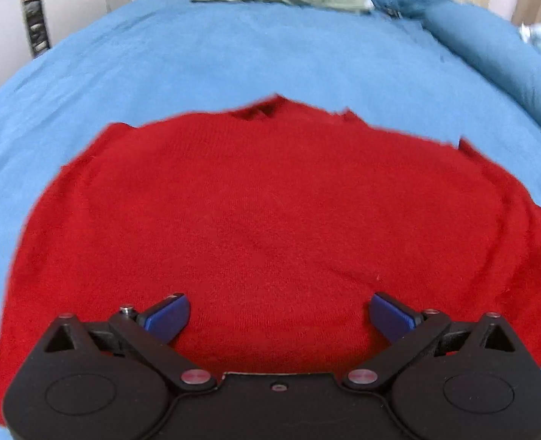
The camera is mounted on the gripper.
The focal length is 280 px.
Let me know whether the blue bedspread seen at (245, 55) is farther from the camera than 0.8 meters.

no

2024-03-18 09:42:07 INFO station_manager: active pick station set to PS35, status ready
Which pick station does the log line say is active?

PS35

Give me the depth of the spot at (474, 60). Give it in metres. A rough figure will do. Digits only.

0.54

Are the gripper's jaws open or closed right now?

The gripper is open, with a wide gap between its two fingers.

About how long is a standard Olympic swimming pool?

An Olympic swimming pool is 50 metres long.

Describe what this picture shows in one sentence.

A black two-fingered gripper with blue pads is positioned over a red knitted-looking cloth lying on a blue cover.

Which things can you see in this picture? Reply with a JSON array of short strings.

["black gripper with blue finger pads", "red cloth", "blue bedspread", "rolled or cushion-like blue item"]

